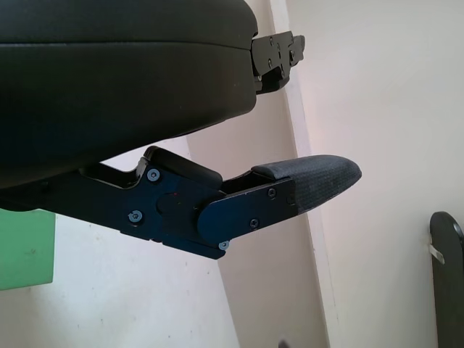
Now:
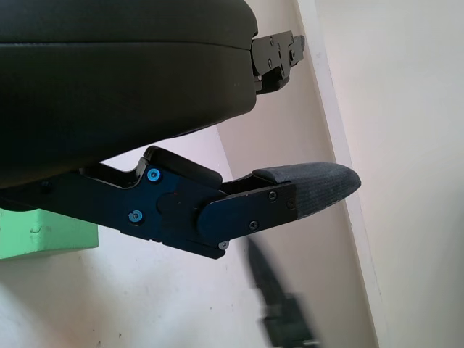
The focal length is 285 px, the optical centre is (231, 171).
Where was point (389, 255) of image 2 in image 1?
[348, 281]
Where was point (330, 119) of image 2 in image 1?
[299, 146]
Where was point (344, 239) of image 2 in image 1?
[307, 264]
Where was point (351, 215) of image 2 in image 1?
[314, 241]
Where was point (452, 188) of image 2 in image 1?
[406, 219]
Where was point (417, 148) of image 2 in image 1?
[378, 180]
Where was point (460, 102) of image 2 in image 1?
[415, 141]
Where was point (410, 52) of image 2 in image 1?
[375, 91]
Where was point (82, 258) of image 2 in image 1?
[32, 290]
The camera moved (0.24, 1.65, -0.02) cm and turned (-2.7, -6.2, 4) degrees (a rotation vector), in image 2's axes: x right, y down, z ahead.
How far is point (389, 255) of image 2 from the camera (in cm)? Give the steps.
Match in image 1: (348, 281)
Lens distortion: small
With the camera's turn undone = (348, 281) rotated by (2.7, 6.2, -4) degrees = (391, 261)
Shift in y = 261 − 255 = 6 px, too small to triangulate
Estimated depth ≈ 76.4 cm
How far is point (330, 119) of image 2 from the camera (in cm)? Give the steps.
Match in image 1: (299, 146)
Lens distortion: small
With the camera's turn undone = (299, 146) rotated by (2.7, 6.2, -4) degrees = (331, 125)
Shift in y = 125 − 119 = 6 px, too small to triangulate
Estimated depth ≈ 64.8 cm
